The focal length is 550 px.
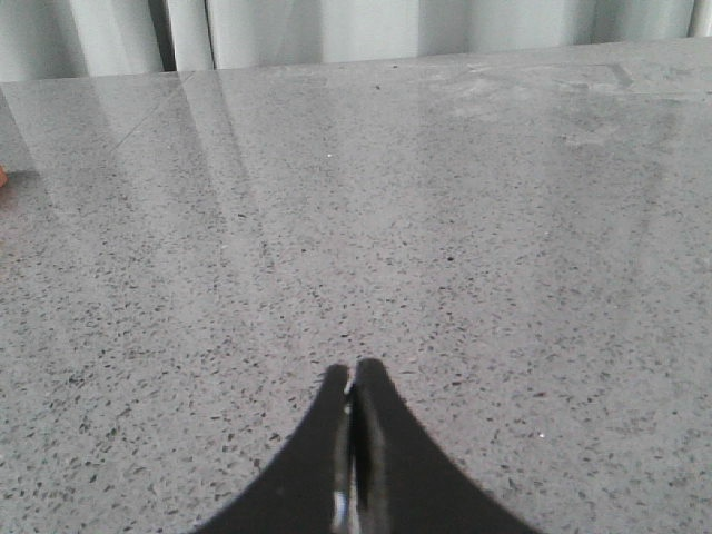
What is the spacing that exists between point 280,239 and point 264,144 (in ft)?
0.485

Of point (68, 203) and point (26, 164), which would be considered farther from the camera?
point (26, 164)

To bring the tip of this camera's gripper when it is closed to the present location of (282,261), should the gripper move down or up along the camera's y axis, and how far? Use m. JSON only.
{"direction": "up", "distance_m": 0.028}

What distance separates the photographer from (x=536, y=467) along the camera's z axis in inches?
6.62

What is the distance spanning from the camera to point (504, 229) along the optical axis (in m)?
0.287

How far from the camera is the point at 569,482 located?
16.3 centimetres

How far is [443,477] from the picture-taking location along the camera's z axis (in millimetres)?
72

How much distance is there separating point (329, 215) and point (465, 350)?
13.1 cm

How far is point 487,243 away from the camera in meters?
0.277

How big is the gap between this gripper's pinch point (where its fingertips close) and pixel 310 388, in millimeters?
89

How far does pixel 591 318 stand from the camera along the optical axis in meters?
0.223

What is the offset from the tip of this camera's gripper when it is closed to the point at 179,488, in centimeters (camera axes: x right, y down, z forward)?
(-5.6, 4.1, 5.4)

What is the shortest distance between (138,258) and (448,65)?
405 mm

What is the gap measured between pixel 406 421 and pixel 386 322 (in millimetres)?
143

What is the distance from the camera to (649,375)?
0.196 meters

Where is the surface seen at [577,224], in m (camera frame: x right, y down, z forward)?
(0.117, -0.016, 0.286)

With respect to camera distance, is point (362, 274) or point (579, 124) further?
point (579, 124)

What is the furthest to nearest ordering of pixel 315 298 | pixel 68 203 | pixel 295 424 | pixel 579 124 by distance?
pixel 579 124 → pixel 68 203 → pixel 315 298 → pixel 295 424

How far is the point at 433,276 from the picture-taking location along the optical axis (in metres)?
0.256

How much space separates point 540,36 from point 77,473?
609 millimetres

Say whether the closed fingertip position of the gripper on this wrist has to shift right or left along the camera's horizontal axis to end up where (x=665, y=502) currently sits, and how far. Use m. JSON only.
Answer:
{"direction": "right", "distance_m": 0.086}

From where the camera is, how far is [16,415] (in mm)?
201

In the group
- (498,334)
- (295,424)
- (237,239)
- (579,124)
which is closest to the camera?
(295,424)

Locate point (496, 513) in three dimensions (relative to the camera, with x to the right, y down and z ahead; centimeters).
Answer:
(1.7, 3.0, 6.4)

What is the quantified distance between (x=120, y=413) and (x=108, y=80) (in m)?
0.511

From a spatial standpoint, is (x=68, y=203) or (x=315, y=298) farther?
(x=68, y=203)

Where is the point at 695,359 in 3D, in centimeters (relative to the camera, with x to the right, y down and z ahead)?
(12.5, 3.8, 20.1)
